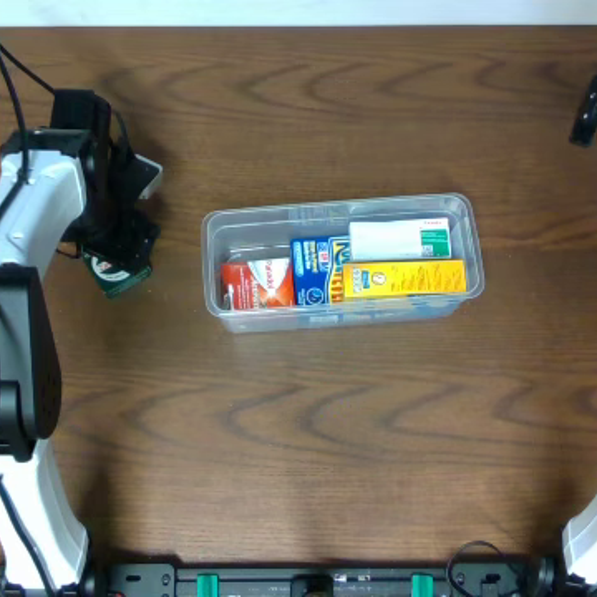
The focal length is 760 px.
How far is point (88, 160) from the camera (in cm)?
68.5
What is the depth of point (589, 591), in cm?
66.8
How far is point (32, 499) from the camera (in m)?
0.586
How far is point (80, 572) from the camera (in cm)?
68.5
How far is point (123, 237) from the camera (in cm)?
84.7
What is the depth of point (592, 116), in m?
0.735
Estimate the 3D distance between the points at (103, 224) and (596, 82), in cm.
51.6
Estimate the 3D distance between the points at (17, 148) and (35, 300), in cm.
21.5
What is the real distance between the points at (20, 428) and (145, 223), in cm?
37.5
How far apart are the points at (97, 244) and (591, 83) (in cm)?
53.8
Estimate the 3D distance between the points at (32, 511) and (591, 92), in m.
0.637
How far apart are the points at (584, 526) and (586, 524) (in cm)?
0.3
